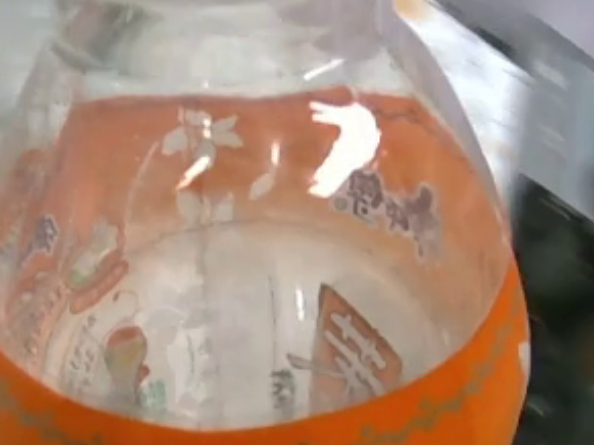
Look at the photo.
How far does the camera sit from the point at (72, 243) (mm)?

67 millimeters

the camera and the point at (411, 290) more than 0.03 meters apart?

yes

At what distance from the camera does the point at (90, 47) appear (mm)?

68 millimeters

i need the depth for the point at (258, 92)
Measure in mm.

67 millimeters

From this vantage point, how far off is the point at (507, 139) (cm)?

63.4 centimeters

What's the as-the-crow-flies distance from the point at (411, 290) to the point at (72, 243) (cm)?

2.9 centimeters

